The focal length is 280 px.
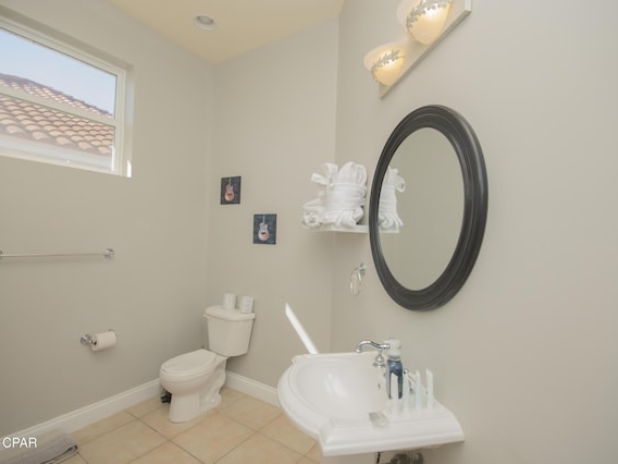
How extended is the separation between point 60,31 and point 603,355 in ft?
9.54

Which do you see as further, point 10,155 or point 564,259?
point 10,155

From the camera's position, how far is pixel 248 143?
8.09 feet

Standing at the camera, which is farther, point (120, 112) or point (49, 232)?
point (120, 112)

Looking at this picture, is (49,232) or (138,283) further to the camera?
(138,283)

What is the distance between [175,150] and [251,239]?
101cm

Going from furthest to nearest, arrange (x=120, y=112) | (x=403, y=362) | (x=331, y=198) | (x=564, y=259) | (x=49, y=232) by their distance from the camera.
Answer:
(x=120, y=112) → (x=49, y=232) → (x=331, y=198) → (x=403, y=362) → (x=564, y=259)

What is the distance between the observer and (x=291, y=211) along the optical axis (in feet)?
7.29

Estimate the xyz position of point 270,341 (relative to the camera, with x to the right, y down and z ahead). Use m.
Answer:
(-0.31, 0.88, 2.28)

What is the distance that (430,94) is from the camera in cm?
102

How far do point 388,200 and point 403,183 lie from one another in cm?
13

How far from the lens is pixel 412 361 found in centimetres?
104

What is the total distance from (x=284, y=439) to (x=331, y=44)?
2.77 m

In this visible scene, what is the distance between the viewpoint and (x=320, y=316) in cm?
206

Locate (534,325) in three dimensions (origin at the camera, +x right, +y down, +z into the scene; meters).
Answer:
(0.49, 0.20, 0.62)

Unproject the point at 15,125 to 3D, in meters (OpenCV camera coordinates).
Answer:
(-1.79, -0.65, 1.72)

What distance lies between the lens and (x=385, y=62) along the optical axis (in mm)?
1202

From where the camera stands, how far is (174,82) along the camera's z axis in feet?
8.00

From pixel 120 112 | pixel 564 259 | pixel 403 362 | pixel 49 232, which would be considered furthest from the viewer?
pixel 120 112

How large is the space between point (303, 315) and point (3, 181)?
1.99 meters

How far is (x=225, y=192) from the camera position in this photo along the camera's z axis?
258cm

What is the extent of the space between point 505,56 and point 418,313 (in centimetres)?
81

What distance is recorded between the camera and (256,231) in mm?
2387
